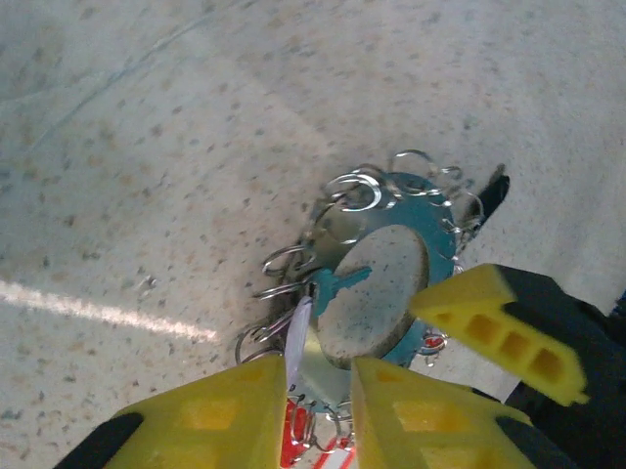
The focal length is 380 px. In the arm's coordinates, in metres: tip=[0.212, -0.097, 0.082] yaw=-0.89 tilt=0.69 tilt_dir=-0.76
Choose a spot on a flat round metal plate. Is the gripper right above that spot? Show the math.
Flat round metal plate: at (437, 223)
Spot straight below the gripper: (203, 271)
Gap right in the image ≈ 0.141 m
Gap up in the image ≈ -0.013 m (as if seen from straight overhead; perspective puts the point's pixel above the landing spot)
Image right, in the arm's axes = (cos(yaw), sin(yaw)) = (cos(-0.89), sin(-0.89)) = (0.629, -0.777)
Image up, in the arm's axes = (-sin(yaw), cos(yaw)) = (0.777, 0.629)
Move = gap right × image right + gap up × image up = 0.141 × (0.629, -0.777) + (-0.013) × (0.777, 0.629) = (0.079, -0.118) m
Goal = tip + move = (0.212, -0.097) + (0.079, -0.118) = (0.291, -0.215) m
Distance to move = √(0.079² + (-0.118)²) = 0.142 m
Lined up (within 0.02 m)? 0.142 ≥ 0.02, so no
